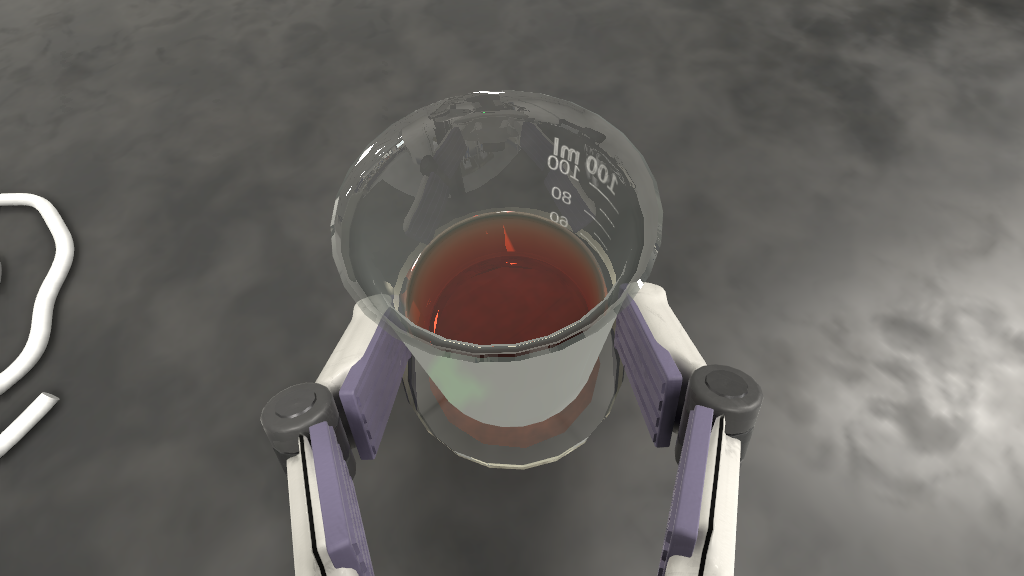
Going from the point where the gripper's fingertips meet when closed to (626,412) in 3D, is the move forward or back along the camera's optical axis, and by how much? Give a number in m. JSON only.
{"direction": "forward", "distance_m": 0.056}

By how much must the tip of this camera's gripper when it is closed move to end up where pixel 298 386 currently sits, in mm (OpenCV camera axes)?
(-49, 8, -34)

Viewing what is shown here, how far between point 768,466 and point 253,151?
12.65 inches

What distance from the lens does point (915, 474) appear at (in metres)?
0.177

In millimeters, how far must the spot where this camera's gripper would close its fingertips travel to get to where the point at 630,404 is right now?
86

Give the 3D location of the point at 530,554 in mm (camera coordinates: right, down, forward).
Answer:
(7, 103, 169)

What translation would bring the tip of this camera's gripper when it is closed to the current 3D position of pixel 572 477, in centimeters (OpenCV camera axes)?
(2.5, 6.3, 4.5)

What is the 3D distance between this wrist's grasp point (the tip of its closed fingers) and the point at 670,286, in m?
0.116

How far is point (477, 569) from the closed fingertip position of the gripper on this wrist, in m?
0.099

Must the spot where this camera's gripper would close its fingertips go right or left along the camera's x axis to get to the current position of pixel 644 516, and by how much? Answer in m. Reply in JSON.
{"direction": "right", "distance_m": 0.053}

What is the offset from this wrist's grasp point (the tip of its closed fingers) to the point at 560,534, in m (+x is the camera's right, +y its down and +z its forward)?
(0.019, 0.082, 0.036)

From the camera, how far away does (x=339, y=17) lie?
328 mm

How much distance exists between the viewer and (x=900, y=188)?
24.1cm

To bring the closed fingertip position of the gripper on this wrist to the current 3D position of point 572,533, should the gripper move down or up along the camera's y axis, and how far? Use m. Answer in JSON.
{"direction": "down", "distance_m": 0.081}

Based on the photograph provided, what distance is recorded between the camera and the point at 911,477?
17.7 centimetres

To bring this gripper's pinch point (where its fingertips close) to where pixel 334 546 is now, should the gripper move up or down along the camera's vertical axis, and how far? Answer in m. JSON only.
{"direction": "down", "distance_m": 0.026}

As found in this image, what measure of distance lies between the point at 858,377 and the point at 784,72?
0.204 m

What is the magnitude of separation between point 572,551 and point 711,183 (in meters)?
0.200

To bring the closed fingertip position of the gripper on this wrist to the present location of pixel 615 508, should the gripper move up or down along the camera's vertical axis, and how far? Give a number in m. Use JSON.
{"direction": "down", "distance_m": 0.073}

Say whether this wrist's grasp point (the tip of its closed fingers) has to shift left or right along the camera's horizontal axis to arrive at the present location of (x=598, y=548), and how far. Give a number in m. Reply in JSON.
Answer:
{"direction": "right", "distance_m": 0.034}
